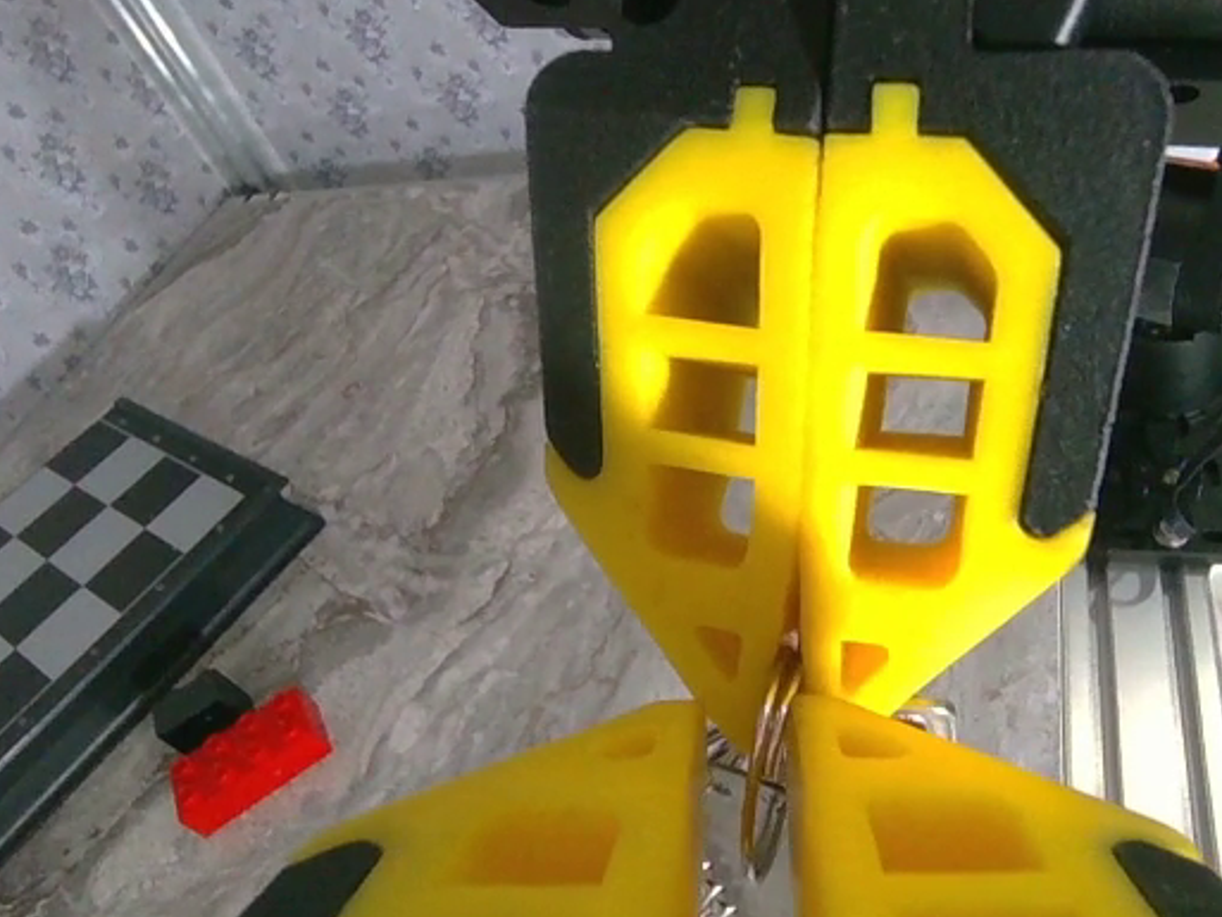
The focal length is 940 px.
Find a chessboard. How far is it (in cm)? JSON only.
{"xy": [132, 549], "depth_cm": 49.2}
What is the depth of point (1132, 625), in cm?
38.8
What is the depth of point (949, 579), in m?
0.09
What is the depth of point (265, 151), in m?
0.89
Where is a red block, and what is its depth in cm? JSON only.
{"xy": [275, 744], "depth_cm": 41.8}
